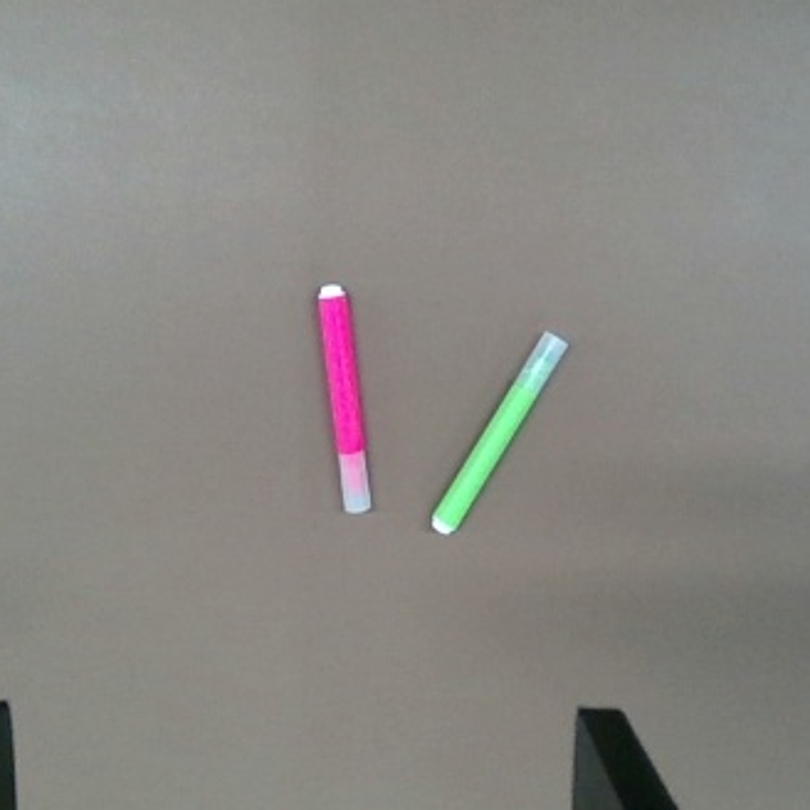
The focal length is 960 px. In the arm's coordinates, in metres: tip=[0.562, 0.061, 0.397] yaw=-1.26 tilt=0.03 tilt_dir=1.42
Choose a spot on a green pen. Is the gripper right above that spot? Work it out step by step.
Green pen: pixel (522, 393)
Where the gripper would land: (360, 418)
Error right in the picture ≈ 0.093 m
Error up in the picture ≈ 0.013 m
Picture right, in the arm's axes = (cos(yaw), sin(yaw)) = (cos(-1.26), sin(-1.26)) = (0.306, -0.952)
Picture up, in the arm's axes = (-sin(yaw), cos(yaw)) = (0.952, 0.306)
Move = error right × picture right + error up × picture up = 0.093 × (0.306, -0.952) + 0.013 × (0.952, 0.306) = (0.041, -0.085) m
New position = tip + move = (0.562, 0.061) + (0.041, -0.085) = (0.603, -0.024) m
Distance to move = √(0.041² + (-0.085)²) = 0.094 m
Lined up (within 0.02 m)? 0.094 ≥ 0.02, so no
